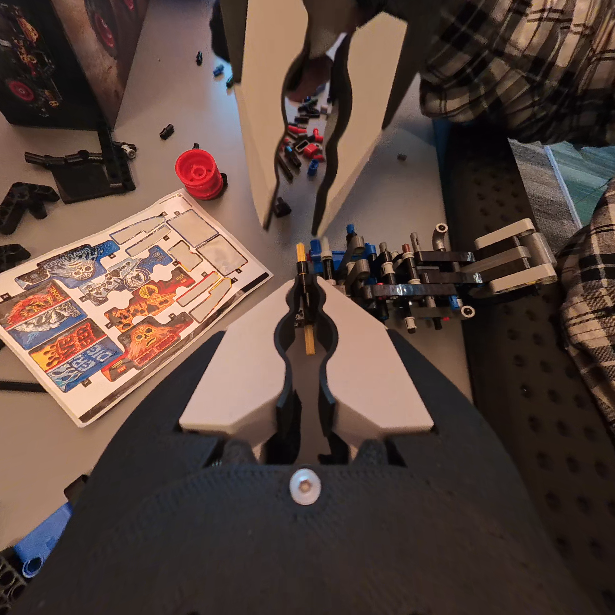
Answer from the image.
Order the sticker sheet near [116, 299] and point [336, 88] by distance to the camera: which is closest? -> point [336, 88]
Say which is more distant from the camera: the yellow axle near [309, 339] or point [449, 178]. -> point [449, 178]
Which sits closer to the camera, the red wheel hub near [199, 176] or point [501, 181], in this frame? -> red wheel hub near [199, 176]
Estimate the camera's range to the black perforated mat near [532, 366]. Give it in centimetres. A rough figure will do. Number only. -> 19
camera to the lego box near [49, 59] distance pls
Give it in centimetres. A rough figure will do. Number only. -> 17
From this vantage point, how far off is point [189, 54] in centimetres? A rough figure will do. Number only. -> 29
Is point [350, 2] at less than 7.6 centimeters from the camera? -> No
